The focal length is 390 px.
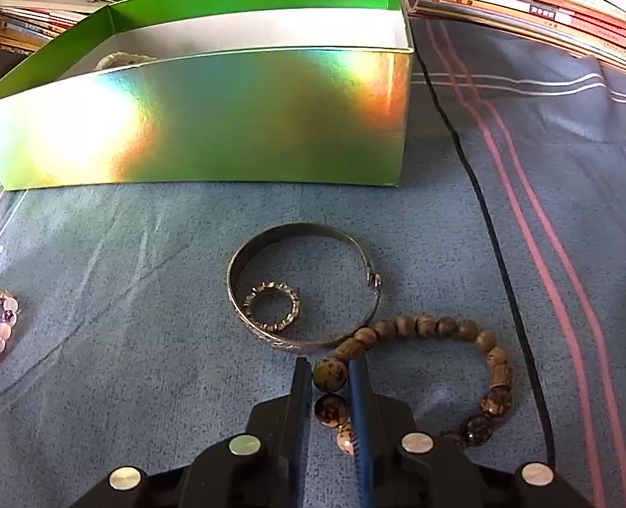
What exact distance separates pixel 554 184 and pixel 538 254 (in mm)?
61

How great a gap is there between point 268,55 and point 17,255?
18.0 cm

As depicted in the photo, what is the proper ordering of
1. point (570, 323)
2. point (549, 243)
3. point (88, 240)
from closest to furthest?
point (570, 323), point (549, 243), point (88, 240)

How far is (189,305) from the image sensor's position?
157 mm

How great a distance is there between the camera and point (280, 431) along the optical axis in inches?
3.28

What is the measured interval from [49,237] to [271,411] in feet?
0.59

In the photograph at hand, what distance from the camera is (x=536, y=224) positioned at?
173 mm

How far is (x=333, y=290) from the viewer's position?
0.16 meters

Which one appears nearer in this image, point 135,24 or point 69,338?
point 69,338

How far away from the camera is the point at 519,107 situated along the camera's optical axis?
242mm

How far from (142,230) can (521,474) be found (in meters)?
0.19

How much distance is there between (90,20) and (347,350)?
368 mm

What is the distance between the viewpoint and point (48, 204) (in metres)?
0.21

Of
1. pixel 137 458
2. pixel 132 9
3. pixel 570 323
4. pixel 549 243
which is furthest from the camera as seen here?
pixel 132 9

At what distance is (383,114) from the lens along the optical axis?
0.16 meters

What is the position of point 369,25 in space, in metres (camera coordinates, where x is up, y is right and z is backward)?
(0.199, 0.047, -0.297)

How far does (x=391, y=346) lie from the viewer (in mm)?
139

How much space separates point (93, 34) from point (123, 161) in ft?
0.69

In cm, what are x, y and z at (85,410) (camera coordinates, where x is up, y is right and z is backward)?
(-6.0, -9.1, -12.7)

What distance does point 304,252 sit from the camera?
0.17 metres

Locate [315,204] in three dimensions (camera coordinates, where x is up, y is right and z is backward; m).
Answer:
(0.024, 0.001, -0.189)

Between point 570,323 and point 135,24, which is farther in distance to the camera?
point 135,24
